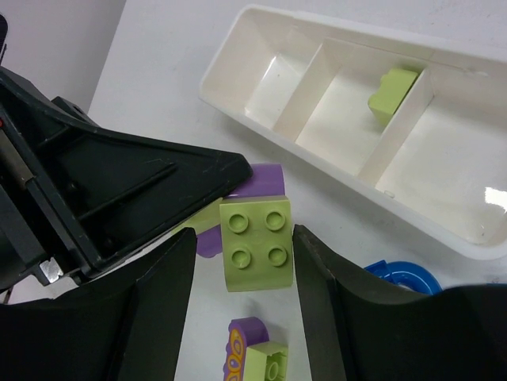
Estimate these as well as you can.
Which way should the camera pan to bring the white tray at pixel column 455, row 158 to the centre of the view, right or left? right
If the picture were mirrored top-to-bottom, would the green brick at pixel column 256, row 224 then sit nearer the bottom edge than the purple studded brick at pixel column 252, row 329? yes
